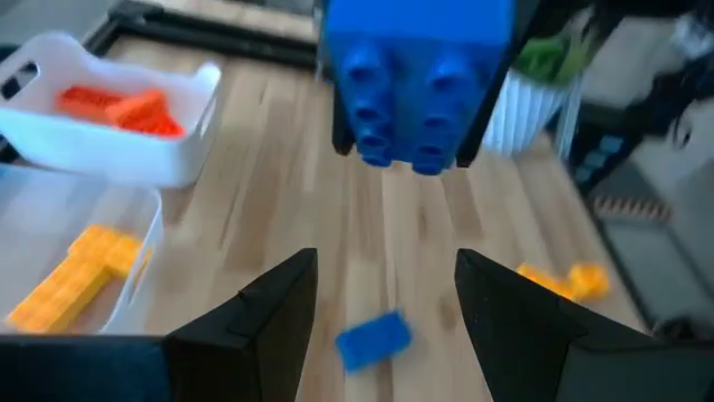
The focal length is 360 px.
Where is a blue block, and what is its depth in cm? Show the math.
Position in the image: (368, 344)
Opposite edges: (342, 355), (407, 327)
Span in pixels = sqrt((407 - 342)^2 + (355 - 327)^2) = 71 px
Actual span: about 6.5 cm
Depth = focal length * actual span / span in pixels = 360 * 6.5 / 71 = 33.0 cm
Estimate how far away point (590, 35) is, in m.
0.482
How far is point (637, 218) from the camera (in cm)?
180.4
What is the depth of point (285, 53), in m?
0.600
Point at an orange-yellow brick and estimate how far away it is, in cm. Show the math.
Position in the image: (50, 307)
Opposite edges: (42, 281), (76, 315)
Span in pixels = sqrt((76 - 42)^2 + (315 - 281)^2) = 48 px
Actual span: about 3.8 cm
Depth = focal length * actual span / span in pixels = 360 * 3.8 / 48 = 28.5 cm
